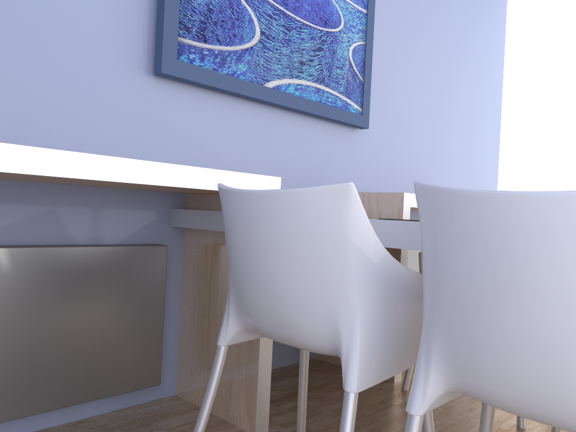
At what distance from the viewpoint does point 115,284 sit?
165cm

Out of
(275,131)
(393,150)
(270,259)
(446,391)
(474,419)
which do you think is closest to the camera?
(446,391)

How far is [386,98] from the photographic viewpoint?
2877 millimetres

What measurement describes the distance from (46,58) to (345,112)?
4.63 ft

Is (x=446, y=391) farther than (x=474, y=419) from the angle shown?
No

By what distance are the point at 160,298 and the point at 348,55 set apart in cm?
152

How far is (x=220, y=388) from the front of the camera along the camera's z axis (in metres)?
1.74

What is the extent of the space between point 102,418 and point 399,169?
2.09 metres

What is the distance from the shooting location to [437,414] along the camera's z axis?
6.11 ft

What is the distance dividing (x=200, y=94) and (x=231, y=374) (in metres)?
1.06

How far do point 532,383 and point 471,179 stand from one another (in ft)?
10.4

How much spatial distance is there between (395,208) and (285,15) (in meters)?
0.97

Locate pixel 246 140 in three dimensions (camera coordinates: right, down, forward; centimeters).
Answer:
(-18, -32, 213)

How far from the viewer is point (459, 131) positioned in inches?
140

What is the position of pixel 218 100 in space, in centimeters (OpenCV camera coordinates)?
(-28, -47, 202)

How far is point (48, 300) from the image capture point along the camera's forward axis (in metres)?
1.50

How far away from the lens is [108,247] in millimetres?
1627

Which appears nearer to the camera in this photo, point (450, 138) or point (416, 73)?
point (416, 73)

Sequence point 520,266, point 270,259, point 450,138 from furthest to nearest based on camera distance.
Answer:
point 450,138
point 270,259
point 520,266

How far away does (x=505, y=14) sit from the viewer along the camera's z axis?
13.3 ft

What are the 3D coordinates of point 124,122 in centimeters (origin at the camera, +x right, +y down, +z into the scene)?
(-57, -32, 174)

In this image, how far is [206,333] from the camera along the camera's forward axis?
1.81m

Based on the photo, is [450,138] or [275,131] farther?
[450,138]
